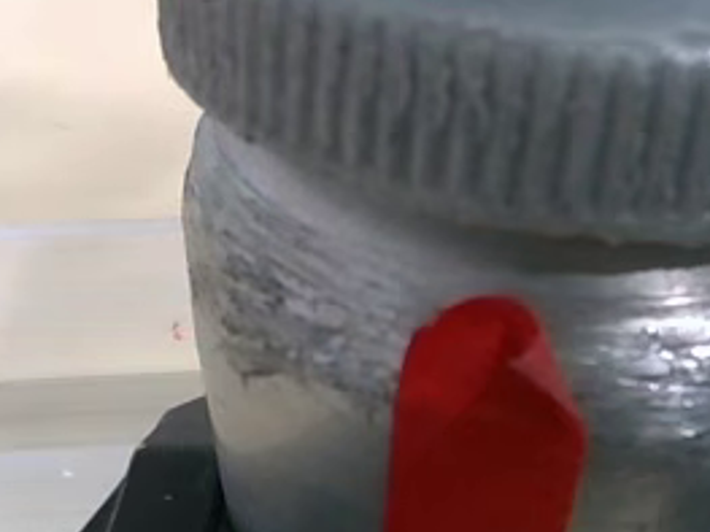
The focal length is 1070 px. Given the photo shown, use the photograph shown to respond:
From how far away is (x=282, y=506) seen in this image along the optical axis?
0.209 feet

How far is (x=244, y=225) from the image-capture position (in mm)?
61

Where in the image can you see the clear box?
(12, 433)

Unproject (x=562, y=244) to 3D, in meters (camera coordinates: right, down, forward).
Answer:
(0.010, -0.001, 0.054)

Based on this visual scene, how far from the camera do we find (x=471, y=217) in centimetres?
5.3

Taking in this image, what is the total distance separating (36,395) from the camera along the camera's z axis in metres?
0.298

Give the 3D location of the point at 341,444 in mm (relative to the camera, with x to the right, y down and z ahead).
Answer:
(-1, 10, 59)

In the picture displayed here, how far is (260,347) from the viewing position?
6.1 centimetres

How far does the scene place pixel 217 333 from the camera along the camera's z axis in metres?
0.064

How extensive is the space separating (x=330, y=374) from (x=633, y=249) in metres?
0.018

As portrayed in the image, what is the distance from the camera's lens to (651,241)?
0.053 meters

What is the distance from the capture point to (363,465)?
0.193ft

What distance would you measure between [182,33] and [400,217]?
16mm
